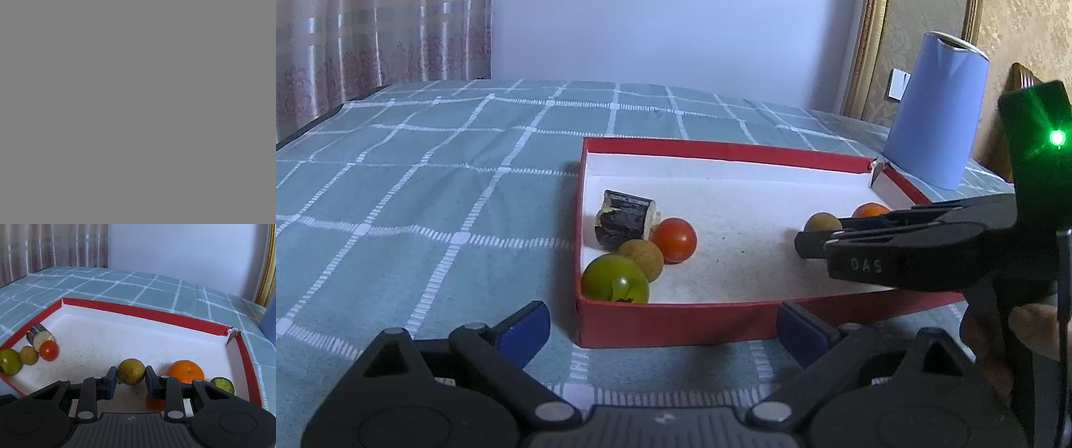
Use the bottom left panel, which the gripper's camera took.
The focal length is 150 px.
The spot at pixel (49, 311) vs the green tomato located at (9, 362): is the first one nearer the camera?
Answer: No.
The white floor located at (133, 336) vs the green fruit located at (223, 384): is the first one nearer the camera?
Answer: No.
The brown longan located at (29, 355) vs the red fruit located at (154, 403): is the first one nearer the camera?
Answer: No.
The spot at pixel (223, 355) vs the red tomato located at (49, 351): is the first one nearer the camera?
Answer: No.
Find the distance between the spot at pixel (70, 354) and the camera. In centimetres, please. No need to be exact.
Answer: ~19 cm.
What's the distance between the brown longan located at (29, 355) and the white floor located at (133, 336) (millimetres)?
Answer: ~153 mm.
